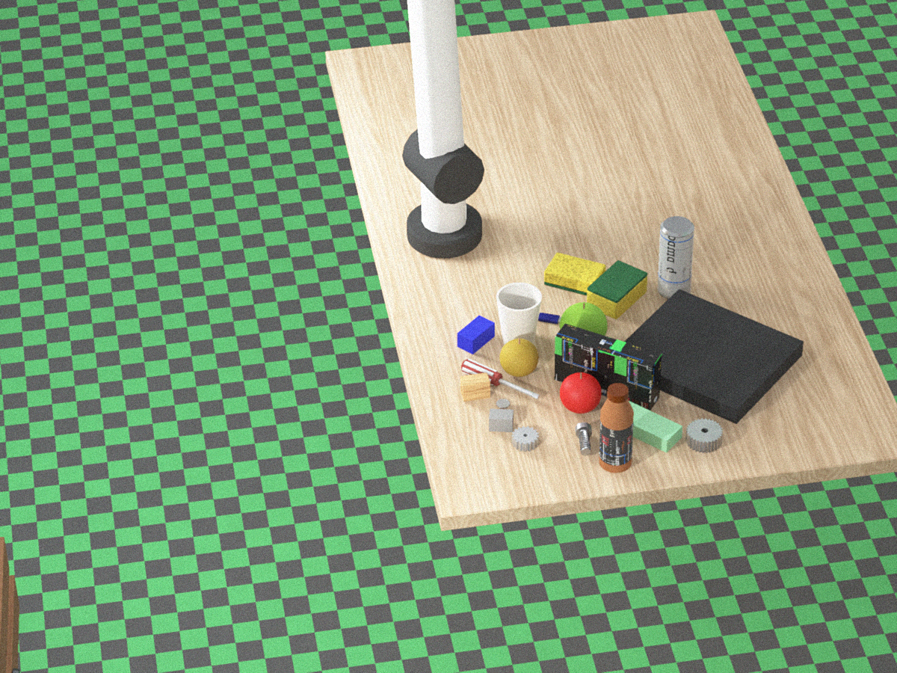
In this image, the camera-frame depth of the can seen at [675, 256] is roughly 13.6 ft.
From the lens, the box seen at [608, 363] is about 13.1 ft away.
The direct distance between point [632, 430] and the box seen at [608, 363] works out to 0.5 ft.
